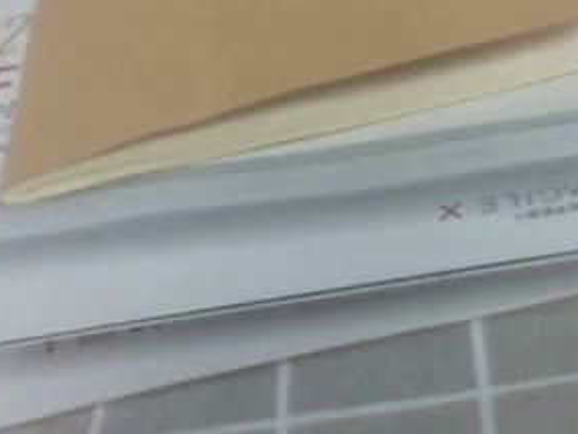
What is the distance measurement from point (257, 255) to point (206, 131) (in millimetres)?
36

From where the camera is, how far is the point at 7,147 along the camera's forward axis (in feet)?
0.934

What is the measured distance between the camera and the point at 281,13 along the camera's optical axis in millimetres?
281

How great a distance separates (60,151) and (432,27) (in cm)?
8.6

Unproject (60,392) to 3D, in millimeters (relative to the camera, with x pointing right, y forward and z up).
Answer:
(-57, 309, -44)

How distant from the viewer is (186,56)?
0.923 ft

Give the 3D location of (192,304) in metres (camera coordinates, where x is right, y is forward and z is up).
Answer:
(-0.022, 0.281, -0.020)

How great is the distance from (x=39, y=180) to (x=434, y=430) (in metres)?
0.103

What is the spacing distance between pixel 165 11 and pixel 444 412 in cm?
11.6

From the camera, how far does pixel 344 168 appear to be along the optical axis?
10.34 inches

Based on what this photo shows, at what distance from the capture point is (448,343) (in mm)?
288

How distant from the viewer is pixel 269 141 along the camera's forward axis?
26.0cm

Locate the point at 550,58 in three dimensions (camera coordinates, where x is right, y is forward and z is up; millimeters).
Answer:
(54, 254, 33)

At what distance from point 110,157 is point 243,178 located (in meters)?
0.029

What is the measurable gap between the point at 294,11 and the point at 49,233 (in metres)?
0.076

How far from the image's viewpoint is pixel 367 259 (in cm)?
27.7

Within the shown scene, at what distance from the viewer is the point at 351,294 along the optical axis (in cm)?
27.7

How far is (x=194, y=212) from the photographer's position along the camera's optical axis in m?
0.292
